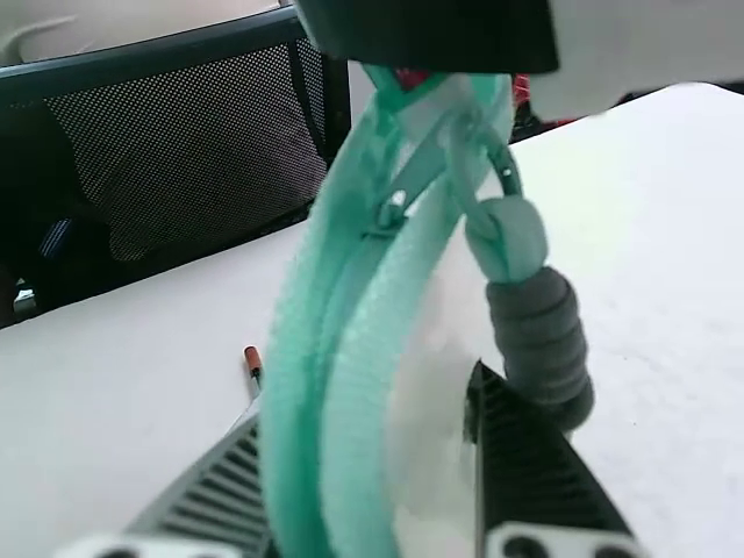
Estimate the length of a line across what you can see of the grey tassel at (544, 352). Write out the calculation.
Actual size ≈ 2.3 cm
Edges: (503, 361), (586, 343)
Apparent size = √((586 − 503)² + (361 − 343)²) = 85 px
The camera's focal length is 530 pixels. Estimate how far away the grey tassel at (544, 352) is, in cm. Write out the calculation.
Distance from the camera = focal length × actual size / apparent size = 530 × 2.3 / 85 = 14.3 cm
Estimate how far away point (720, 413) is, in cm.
32.6
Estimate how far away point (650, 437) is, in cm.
31.8
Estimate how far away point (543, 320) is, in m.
0.14
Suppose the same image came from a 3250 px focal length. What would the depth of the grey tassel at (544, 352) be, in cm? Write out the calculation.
Distance from the camera = focal length × actual size / apparent size = 3250 × 2.3 / 85 = 87.9 cm
